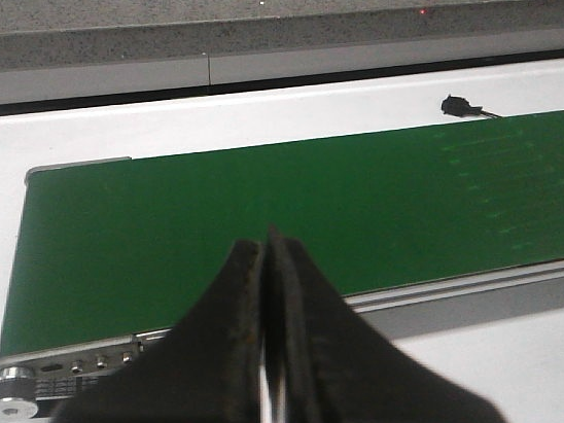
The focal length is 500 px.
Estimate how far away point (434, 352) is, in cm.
36.6
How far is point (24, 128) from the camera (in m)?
0.530
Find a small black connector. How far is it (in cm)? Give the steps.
Pixel: (454, 106)
Edges: (441, 103), (489, 112)
Apparent span = sqrt((489 - 441)^2 + (112 - 103)^2) = 49 px
True span ≈ 5.3 cm
Depth = focal length * true span / apparent span = 500 * 5.3 / 49 = 54.1 cm
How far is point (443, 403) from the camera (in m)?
0.059
